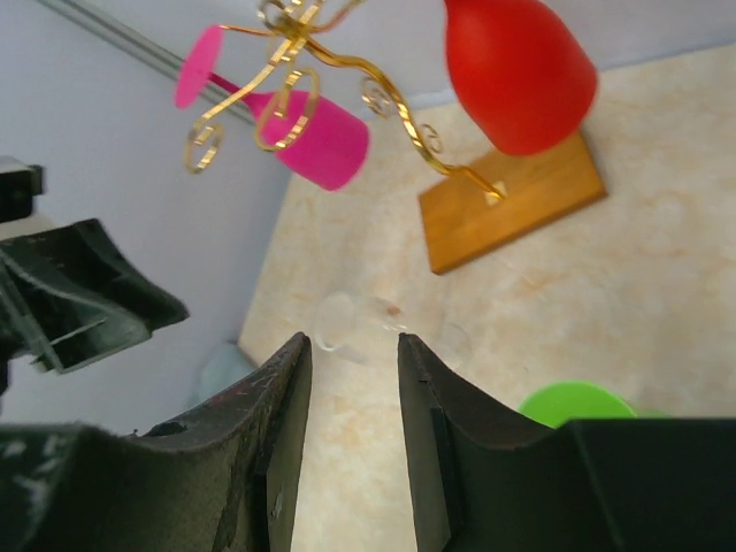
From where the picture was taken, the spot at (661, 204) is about 41.7 centimeters away.
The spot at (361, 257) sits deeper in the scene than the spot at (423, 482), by 60.4 centimeters.
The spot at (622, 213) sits 43.9 centimeters from the camera.
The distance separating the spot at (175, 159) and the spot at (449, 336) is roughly 60.5 centimeters.
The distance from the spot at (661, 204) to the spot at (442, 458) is 44.5 centimeters.
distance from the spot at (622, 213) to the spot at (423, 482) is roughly 43.5 centimeters
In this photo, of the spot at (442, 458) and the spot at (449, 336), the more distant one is the spot at (449, 336).
